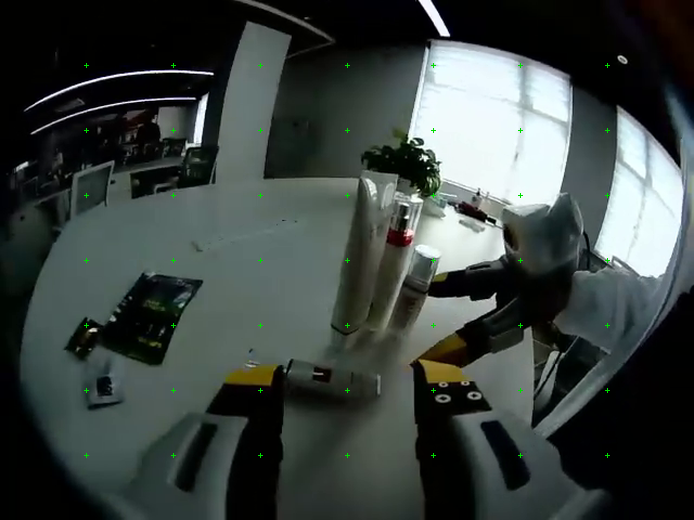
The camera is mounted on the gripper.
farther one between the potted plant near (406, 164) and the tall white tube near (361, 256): potted plant
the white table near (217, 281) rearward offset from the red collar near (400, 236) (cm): 7.0
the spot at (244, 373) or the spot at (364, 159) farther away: spot at (364, 159)
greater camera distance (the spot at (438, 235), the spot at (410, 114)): spot at (410, 114)
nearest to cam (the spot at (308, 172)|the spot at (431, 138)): spot at (431, 138)
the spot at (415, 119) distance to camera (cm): 217.7
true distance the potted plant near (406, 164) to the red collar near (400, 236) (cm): 83.2
